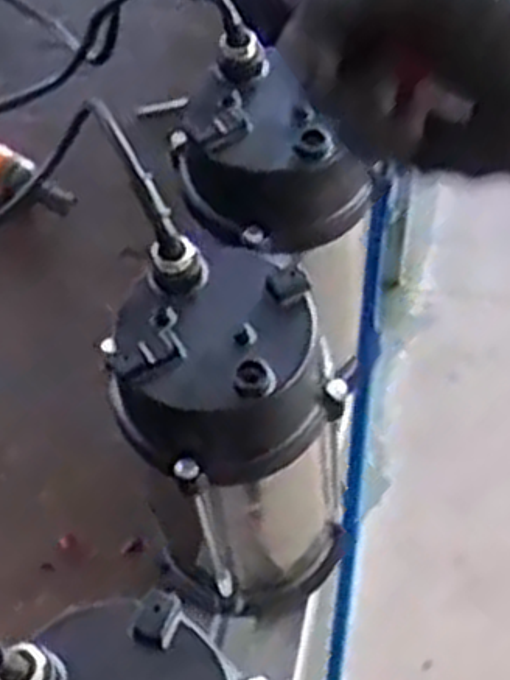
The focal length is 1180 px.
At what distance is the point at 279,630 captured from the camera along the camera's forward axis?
0.810 meters

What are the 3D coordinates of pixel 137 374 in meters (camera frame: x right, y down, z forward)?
(-0.062, 0.018, 0.626)

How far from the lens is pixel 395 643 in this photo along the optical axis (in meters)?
1.587

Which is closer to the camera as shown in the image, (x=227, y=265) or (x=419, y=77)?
(x=419, y=77)

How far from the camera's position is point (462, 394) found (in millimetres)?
1754

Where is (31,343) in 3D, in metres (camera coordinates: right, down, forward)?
(-0.182, 0.003, 0.979)

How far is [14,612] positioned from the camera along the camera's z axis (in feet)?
2.658

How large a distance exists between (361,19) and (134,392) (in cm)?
26.2

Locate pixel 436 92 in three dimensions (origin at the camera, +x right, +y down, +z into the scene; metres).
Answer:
(0.071, -0.097, 0.463)

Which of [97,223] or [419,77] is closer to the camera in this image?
[419,77]

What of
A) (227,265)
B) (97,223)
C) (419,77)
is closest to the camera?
(419,77)

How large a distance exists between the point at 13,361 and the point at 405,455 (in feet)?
2.875

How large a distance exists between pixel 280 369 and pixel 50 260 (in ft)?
1.282

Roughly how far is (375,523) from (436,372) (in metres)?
0.250

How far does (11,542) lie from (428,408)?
3.350 ft

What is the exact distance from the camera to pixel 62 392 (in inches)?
38.68

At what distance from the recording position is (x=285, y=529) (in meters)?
0.823

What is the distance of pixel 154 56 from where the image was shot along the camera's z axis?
1027 millimetres

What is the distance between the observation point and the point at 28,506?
84.4cm

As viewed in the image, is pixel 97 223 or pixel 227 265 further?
pixel 97 223

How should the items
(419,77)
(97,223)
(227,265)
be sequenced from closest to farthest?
(419,77), (227,265), (97,223)

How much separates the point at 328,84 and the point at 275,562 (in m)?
0.440

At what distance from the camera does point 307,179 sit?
2.336 ft
